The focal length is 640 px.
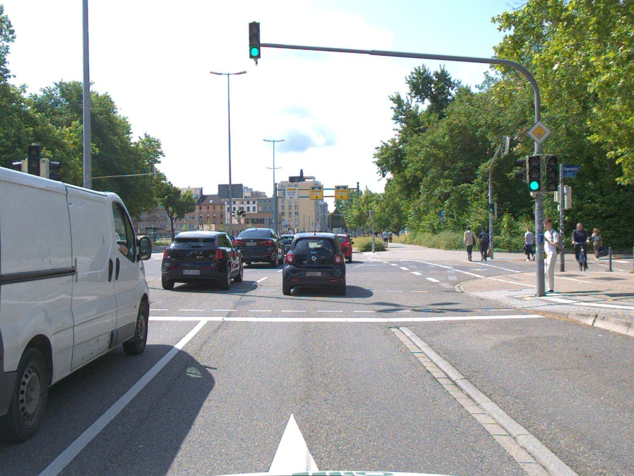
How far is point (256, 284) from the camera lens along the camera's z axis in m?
19.2

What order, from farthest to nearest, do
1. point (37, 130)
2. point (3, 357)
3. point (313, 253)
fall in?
point (37, 130)
point (313, 253)
point (3, 357)

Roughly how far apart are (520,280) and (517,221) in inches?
1036

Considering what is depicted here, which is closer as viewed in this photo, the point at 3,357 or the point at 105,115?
the point at 3,357

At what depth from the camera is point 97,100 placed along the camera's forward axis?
7078cm

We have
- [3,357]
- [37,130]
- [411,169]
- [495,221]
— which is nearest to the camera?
[3,357]

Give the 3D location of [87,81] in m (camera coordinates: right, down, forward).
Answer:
(-6.81, -4.41, 18.86)

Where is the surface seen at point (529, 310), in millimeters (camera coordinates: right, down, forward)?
(4225, 1374, 12791)

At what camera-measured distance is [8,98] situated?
4145cm

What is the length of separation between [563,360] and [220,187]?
3933 centimetres

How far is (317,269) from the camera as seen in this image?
15990 mm

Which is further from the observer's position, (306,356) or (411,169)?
(411,169)

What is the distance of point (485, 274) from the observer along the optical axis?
23668 millimetres

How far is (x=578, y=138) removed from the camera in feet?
121

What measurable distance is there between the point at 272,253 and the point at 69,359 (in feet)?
72.6

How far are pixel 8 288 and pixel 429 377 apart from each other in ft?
15.0

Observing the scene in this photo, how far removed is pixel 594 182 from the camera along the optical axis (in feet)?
140

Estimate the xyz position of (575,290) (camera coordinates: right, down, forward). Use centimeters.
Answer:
(648, 125, 1615)

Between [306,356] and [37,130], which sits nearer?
[306,356]

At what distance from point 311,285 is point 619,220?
99.7 feet

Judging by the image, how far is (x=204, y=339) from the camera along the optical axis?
9256mm

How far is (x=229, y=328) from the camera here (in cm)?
1048

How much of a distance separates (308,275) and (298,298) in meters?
0.82
